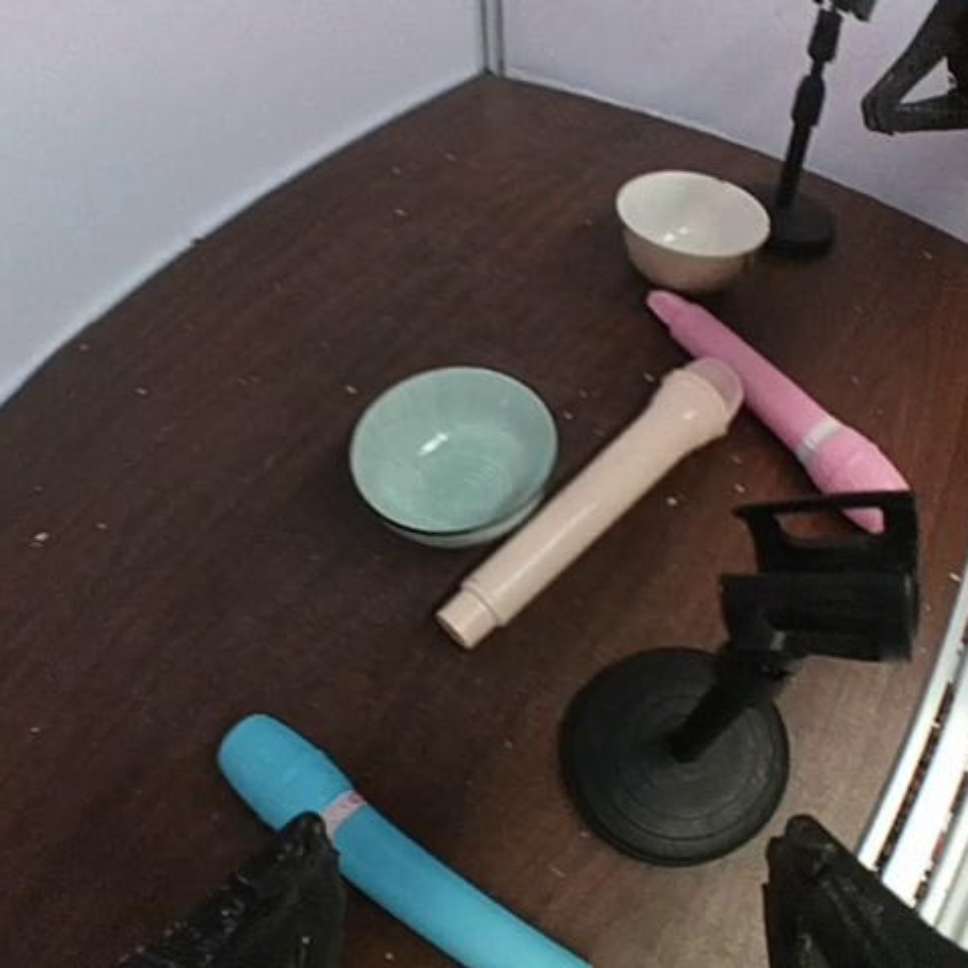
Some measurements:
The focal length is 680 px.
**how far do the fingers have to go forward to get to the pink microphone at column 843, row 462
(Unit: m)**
0.289 m

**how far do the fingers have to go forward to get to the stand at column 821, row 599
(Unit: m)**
0.056 m

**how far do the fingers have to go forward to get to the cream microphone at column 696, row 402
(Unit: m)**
0.320 m

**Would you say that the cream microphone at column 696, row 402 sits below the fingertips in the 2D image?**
No

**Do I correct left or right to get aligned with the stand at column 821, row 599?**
Right

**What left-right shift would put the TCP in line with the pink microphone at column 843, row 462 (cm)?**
Right by 17.2 cm

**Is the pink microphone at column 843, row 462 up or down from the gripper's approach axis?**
Down

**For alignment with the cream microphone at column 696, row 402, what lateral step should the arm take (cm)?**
Right by 8.5 cm

